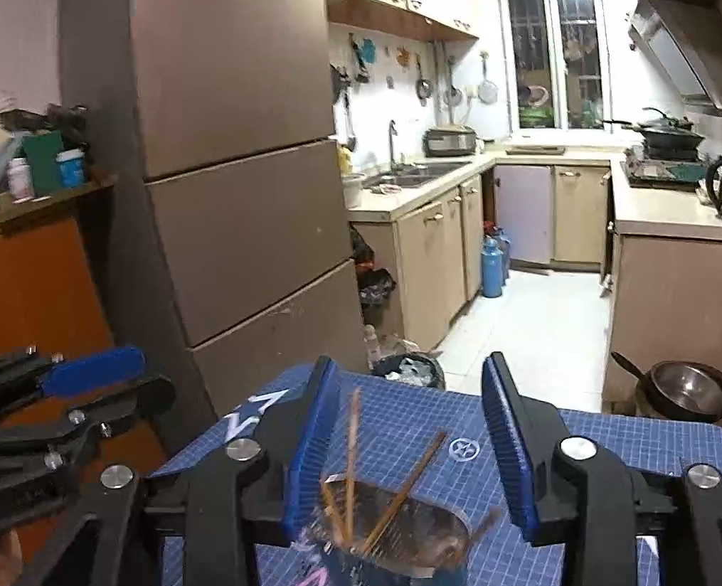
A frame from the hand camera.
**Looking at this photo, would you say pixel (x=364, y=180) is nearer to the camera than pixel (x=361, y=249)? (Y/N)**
N.

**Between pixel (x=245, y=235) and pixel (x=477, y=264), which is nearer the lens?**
Pixel (x=245, y=235).

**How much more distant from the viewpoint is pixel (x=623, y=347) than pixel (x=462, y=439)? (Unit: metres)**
Around 0.74 metres.

